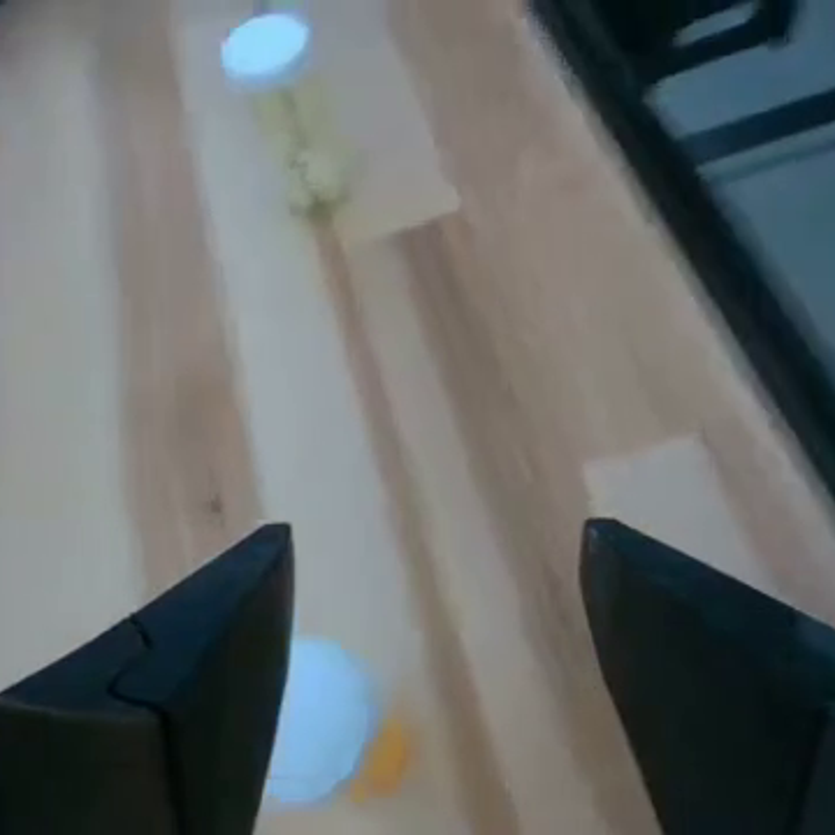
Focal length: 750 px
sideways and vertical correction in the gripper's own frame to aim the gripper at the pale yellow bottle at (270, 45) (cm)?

It's 4 cm to the left and 9 cm up.

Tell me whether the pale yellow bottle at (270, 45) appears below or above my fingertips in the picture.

The pale yellow bottle at (270, 45) appears above the fingertips in the picture.

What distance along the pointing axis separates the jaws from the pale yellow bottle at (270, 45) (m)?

The pale yellow bottle at (270, 45): 0.15 m.

